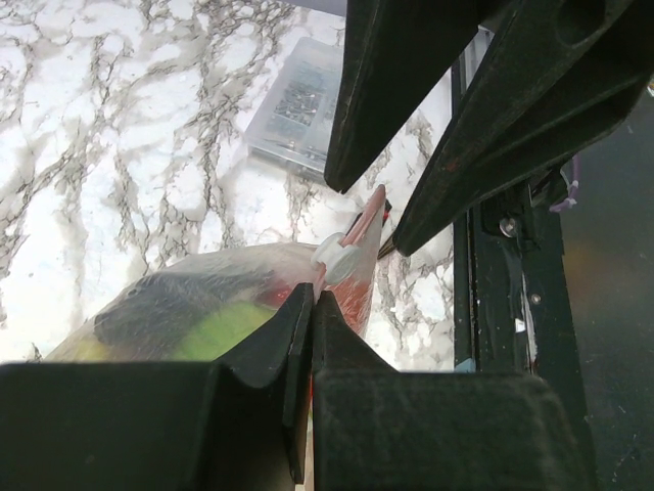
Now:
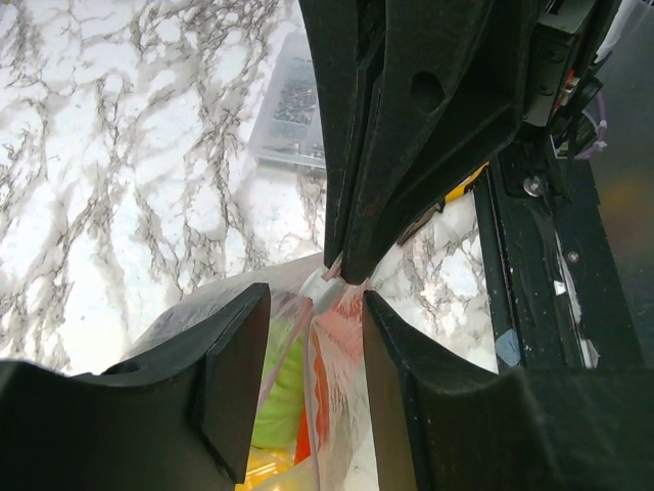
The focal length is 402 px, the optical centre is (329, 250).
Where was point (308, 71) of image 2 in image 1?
[313, 76]
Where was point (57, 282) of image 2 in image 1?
[9, 232]
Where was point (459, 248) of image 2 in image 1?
[433, 272]
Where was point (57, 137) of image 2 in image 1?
[40, 84]
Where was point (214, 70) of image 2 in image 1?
[220, 55]
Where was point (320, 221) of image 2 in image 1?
[302, 221]
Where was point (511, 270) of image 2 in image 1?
[478, 301]
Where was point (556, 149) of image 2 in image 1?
[532, 199]
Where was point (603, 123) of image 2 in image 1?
[575, 183]
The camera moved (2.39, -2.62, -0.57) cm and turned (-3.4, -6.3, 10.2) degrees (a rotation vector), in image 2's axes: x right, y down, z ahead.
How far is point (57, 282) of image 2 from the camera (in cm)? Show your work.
Match in image 1: (9, 232)
Lens distortion: small
Without the rotation = (9, 232) rotated by (3.4, 6.3, -10.2) degrees = (75, 259)
Disparity in y = 259 - 282 = -23 px
Pixels from centre = 259 - 250 = 9 px
Depth = (focal length * move down - pixels from centre * move ahead) / disparity = (402 * (-2.62) - 9 * (-0.57)) / (-23) = (-1053.24 - (-5.13)) / (-23) = -1048.11 / (-23) = 45.6 cm
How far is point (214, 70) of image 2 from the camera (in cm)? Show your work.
Match in image 1: (220, 55)
Lens distortion: small
Without the rotation = (220, 55) rotated by (3.4, 6.3, -10.2) degrees = (229, 50)
Disparity in y = 50 - 70 = -20 px
Pixels from centre = 50 - 250 = -200 px
Depth = (focal length * move down - pixels from centre * move ahead) / disparity = (402 * (-2.62) - (-200) * (-0.57)) / (-20) = (-1053.24 - 114) / (-20) = -1167.24 / (-20) = 58.4 cm
